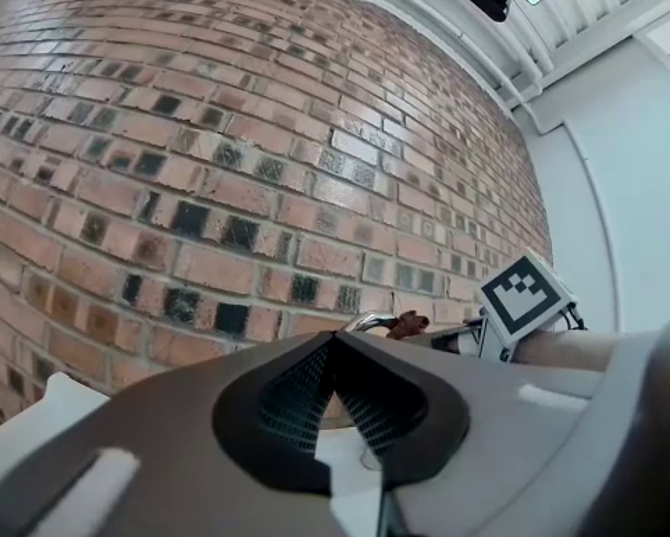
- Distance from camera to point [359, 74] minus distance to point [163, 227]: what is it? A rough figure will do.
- 18 cm
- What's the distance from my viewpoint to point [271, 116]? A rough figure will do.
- 32 cm
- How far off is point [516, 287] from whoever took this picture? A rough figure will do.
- 15 cm
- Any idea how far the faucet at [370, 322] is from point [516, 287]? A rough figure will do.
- 17 cm
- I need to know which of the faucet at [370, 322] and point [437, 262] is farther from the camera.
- point [437, 262]
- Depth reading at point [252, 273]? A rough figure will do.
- 30 cm
